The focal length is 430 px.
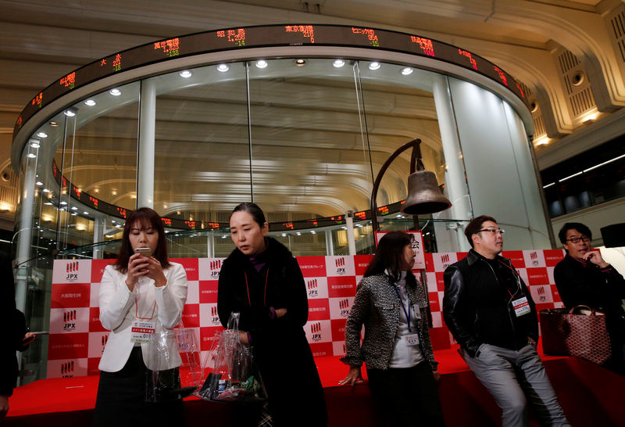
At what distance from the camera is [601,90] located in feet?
33.2

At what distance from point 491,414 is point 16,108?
11563 millimetres

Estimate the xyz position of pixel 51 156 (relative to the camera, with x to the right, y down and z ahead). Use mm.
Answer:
(-3983, -878, 6508)

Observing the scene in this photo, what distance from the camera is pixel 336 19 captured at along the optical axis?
28.6 feet

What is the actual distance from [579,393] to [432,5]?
7.54 metres

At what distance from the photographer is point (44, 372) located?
12.8 ft

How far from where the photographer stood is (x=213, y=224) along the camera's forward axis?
6.12 metres

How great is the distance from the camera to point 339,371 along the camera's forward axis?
322 centimetres

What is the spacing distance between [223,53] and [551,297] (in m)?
5.07

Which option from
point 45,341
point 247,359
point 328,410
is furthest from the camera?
point 45,341

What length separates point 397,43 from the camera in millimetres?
5934

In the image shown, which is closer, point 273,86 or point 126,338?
point 126,338

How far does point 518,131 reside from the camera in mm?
7234

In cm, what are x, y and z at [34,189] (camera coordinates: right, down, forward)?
(-448, -38, 687)

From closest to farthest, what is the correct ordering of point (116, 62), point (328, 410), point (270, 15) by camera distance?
1. point (328, 410)
2. point (116, 62)
3. point (270, 15)

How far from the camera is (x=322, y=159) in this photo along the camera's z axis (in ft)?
24.9

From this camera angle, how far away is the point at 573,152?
11.4 meters

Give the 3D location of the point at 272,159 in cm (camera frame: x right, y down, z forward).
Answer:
(-64, -86, 676)

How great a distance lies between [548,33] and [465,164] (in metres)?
5.85

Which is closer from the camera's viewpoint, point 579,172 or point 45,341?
point 45,341

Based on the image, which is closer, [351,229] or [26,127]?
[351,229]

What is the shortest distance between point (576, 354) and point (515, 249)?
10.5 feet

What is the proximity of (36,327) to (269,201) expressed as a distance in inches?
134
